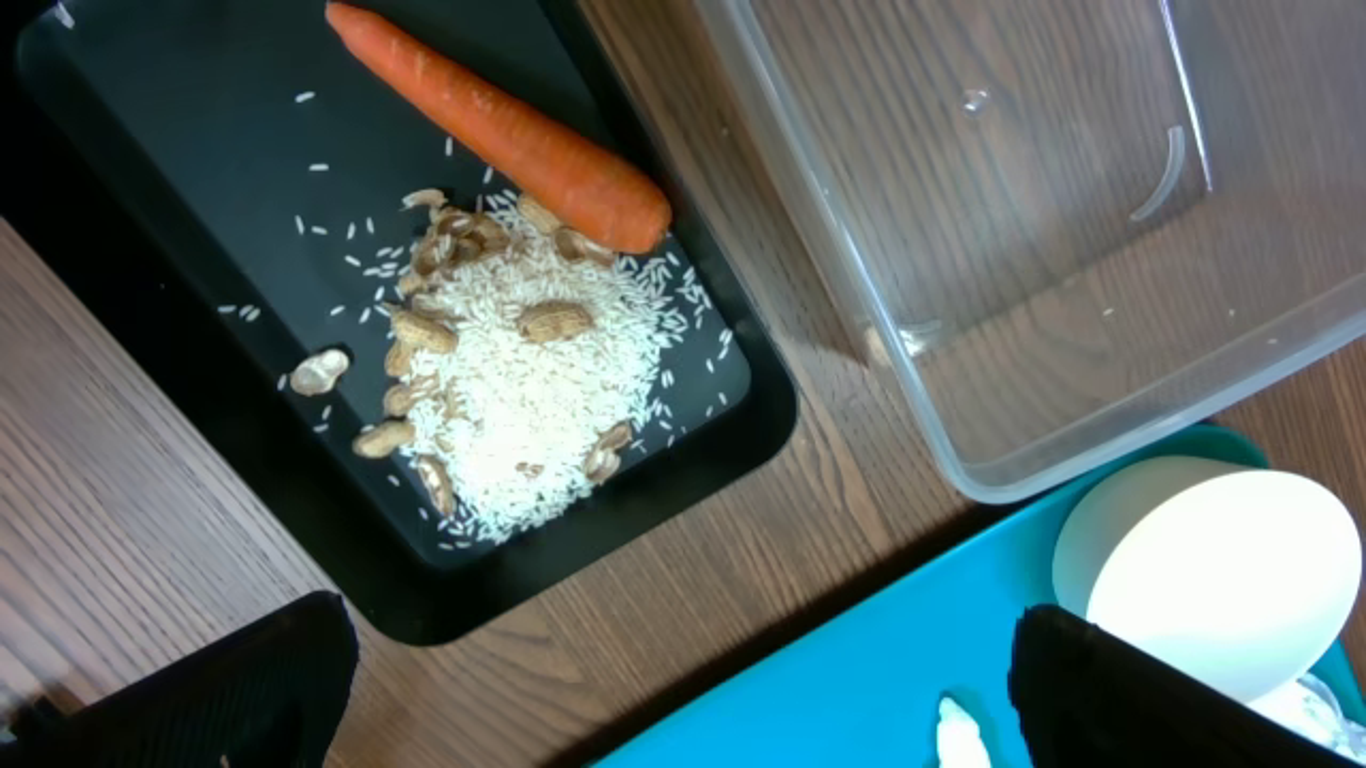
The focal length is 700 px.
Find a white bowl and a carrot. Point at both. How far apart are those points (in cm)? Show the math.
White bowl: pixel (1206, 555), depth: about 28.5 cm
Carrot: pixel (605, 199), depth: about 23.8 cm
Gap in the image plane: about 27.9 cm
Depth gap = 28.5 - 23.8 = 4.7 cm
Straight-line distance = sqrt(gap in the image plane^2 + depth gap^2) = sqrt(27.9^2 + 4.7^2) = 28.3 cm
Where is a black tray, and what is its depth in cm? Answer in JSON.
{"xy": [163, 84], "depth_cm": 24.0}
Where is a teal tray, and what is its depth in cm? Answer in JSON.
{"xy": [833, 705], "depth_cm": 34.5}
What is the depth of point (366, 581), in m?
0.273
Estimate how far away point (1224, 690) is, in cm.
30.4
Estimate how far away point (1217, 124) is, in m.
0.280
